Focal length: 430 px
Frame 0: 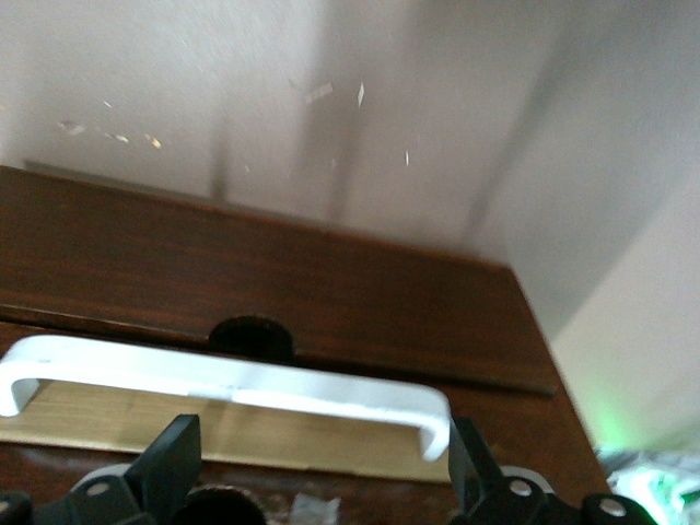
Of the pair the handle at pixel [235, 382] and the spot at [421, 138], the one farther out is the spot at [421, 138].
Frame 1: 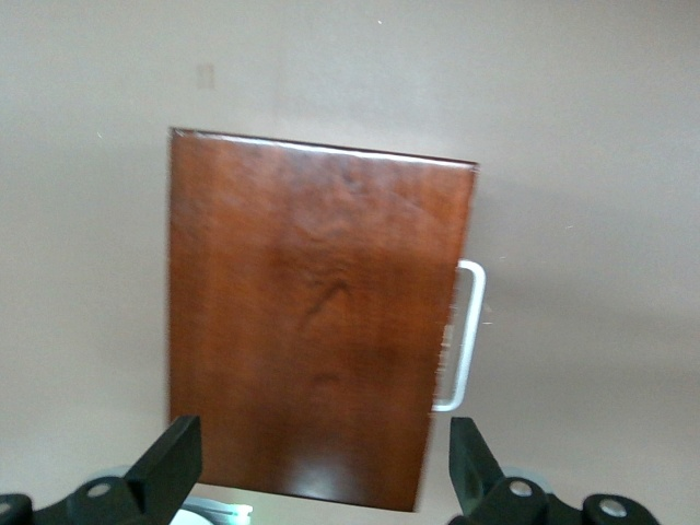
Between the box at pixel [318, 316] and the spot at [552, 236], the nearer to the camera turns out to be the box at pixel [318, 316].
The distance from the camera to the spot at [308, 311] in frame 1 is 0.378 m.
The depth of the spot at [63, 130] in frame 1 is 0.564 m.
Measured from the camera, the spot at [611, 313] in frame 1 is 0.574 m away.
